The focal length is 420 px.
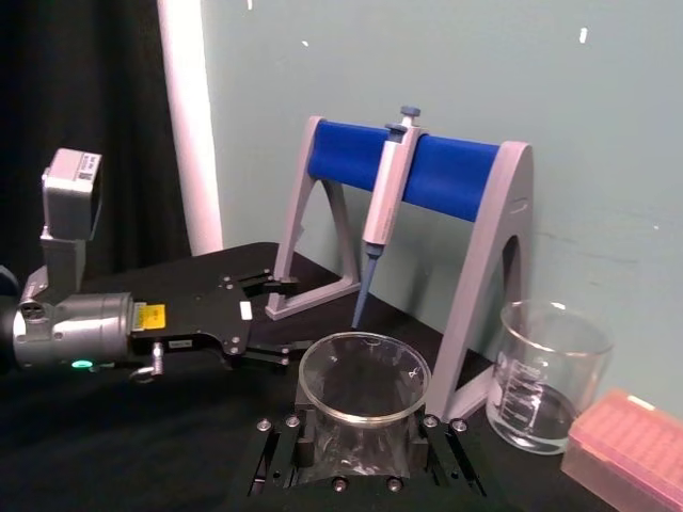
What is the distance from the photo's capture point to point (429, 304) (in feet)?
1.91

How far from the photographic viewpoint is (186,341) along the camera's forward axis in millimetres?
345

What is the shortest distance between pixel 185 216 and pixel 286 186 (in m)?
0.38

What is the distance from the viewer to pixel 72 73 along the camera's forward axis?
826mm

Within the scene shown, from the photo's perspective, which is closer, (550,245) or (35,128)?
(550,245)

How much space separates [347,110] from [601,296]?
0.42 metres

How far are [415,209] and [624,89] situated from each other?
26.7 centimetres

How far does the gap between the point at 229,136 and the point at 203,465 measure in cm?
75.7

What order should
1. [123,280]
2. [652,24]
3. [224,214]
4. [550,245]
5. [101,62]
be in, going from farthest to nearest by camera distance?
[224,214]
[101,62]
[123,280]
[550,245]
[652,24]

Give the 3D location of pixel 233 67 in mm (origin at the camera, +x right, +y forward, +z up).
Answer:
(-219, 867, 392)

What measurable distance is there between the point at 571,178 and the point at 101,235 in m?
0.94

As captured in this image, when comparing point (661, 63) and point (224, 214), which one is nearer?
point (661, 63)

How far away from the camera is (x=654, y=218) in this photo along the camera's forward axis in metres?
0.35

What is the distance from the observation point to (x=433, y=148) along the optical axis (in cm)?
40.1

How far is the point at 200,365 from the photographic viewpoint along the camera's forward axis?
0.49m

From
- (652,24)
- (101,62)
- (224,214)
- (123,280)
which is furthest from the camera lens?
(224,214)

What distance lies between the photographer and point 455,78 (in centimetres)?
47.0

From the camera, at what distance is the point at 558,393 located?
36.1 centimetres

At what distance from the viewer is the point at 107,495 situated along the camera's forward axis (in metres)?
0.34

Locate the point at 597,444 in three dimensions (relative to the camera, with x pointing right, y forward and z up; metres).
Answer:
(0.211, 0.340, -0.154)

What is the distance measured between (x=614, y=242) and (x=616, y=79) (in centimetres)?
14.1

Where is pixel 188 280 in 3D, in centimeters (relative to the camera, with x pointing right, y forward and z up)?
(-24.7, 69.0, -3.9)

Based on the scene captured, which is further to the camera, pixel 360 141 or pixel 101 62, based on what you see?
pixel 101 62
